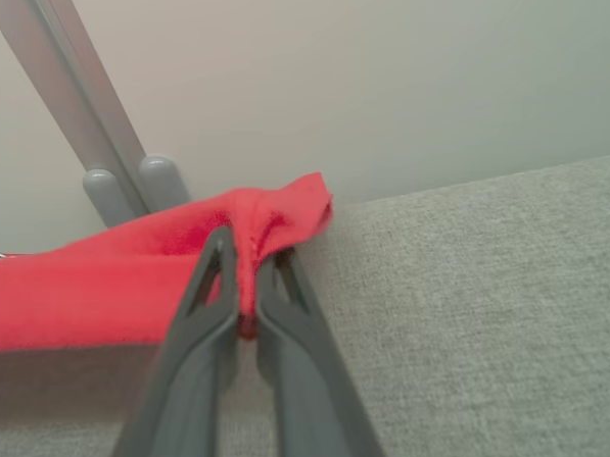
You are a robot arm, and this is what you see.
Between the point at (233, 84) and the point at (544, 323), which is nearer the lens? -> The point at (544, 323).
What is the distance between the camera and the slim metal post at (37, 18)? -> About 0.388 metres.
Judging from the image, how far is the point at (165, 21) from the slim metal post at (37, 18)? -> About 0.110 metres.
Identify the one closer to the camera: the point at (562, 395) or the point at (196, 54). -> The point at (562, 395).
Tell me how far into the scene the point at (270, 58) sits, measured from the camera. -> About 0.430 metres.
